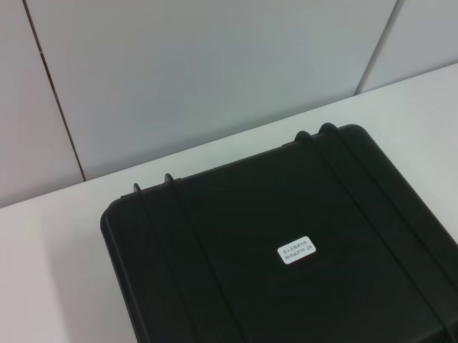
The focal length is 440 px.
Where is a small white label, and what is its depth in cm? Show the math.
Location: (301, 248)
Opposite edges: (281, 257), (311, 243)
Apparent span = sqrt((311 - 281)^2 + (257 - 243)^2) = 33 px
Real span: about 2.7 cm
Depth = focal length * real span / apparent span = 440 * 2.7 / 33 = 36.0 cm
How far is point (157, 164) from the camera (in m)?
0.54
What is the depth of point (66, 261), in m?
0.45
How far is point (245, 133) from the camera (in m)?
0.57
